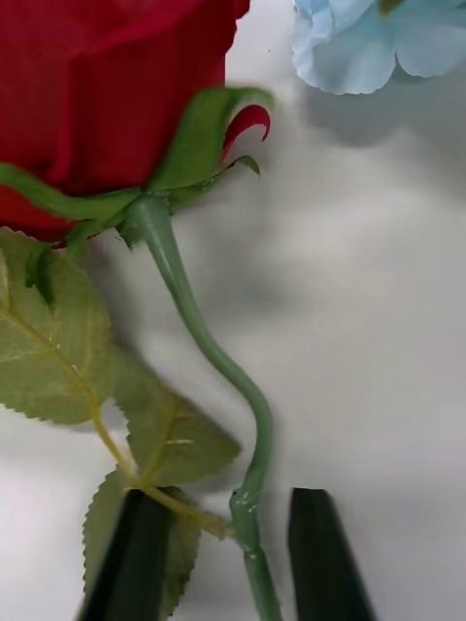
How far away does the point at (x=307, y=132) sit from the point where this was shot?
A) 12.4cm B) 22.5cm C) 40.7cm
A)
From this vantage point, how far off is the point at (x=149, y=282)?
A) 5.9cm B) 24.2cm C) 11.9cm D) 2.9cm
C)
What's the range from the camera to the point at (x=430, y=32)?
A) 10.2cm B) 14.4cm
A)
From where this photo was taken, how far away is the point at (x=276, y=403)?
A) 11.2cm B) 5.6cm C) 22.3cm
A)
